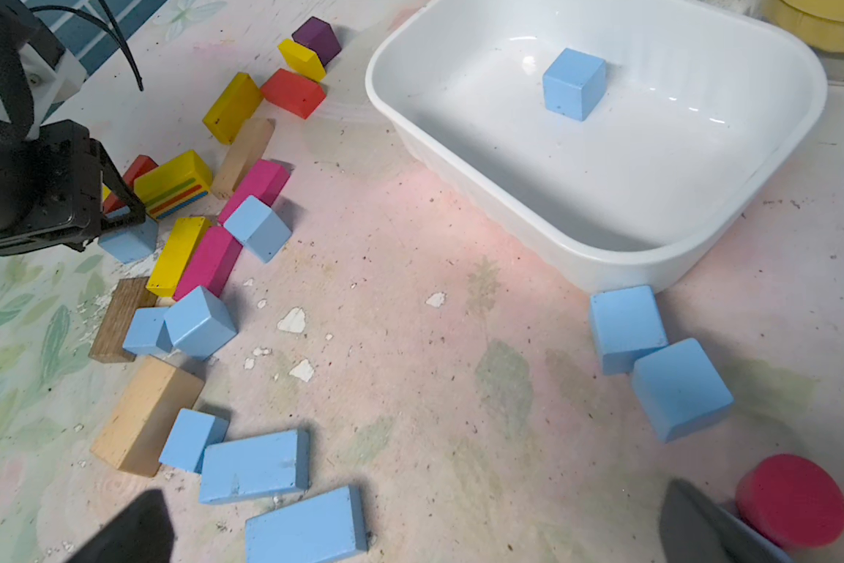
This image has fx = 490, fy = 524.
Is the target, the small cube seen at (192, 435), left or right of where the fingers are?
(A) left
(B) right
A
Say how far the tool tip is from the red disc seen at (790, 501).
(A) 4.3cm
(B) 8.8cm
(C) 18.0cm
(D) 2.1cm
C
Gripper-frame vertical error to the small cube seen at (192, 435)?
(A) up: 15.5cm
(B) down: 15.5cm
B
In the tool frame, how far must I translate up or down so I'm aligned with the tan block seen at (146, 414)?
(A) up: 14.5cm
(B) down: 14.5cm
B
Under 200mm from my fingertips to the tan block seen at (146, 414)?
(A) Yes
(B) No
B
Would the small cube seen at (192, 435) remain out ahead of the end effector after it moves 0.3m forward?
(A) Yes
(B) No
B
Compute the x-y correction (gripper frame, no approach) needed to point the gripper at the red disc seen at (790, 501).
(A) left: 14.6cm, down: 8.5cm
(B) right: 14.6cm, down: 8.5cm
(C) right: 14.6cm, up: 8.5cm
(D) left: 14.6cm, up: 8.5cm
B
